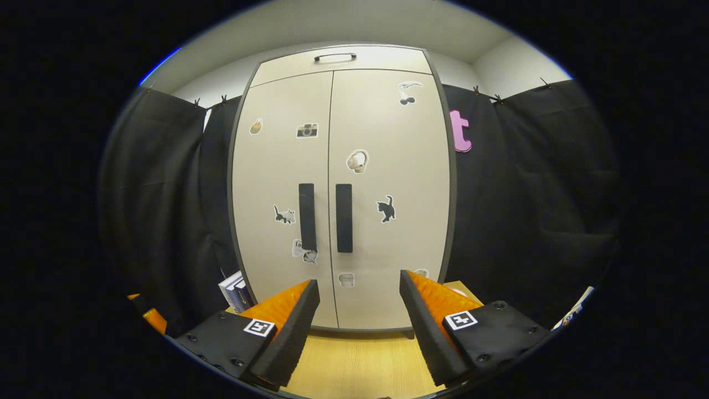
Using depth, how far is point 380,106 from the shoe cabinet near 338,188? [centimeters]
23.2
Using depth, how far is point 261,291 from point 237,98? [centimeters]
131.6
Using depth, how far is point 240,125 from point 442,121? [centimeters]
51.4
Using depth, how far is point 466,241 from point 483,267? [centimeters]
31.0
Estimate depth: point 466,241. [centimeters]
87.6
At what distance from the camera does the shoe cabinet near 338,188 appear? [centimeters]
33.0
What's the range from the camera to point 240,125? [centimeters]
36.3
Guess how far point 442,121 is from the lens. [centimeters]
33.1
